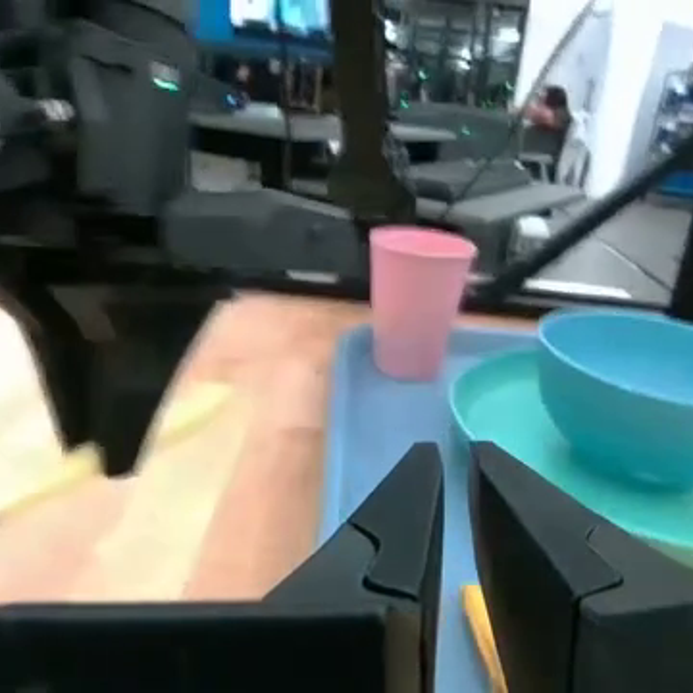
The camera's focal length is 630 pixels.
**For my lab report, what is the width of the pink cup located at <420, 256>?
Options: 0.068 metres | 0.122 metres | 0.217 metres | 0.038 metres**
0.068 metres

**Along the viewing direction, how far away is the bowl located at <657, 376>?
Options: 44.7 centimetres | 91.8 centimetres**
44.7 centimetres

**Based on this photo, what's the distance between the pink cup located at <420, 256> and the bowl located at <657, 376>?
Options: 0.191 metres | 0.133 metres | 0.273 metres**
0.191 metres

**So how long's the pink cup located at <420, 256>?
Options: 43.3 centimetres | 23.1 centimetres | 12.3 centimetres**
12.3 centimetres

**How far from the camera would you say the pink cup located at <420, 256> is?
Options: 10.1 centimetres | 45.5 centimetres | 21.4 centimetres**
45.5 centimetres

